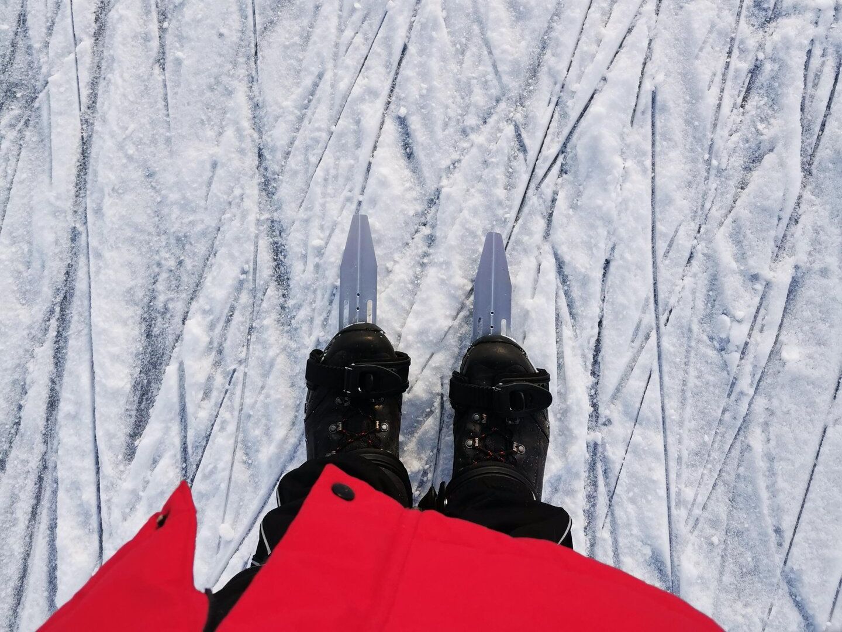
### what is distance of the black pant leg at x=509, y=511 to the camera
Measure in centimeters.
66.4 centimeters

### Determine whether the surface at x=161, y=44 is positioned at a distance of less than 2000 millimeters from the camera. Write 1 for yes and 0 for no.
1

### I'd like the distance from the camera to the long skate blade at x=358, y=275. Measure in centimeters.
82.0 centimeters

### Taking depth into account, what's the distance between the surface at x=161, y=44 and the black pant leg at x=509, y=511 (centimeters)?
69.8 centimeters

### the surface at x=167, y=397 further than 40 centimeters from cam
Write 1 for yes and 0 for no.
1

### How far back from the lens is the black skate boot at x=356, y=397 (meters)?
0.787 meters

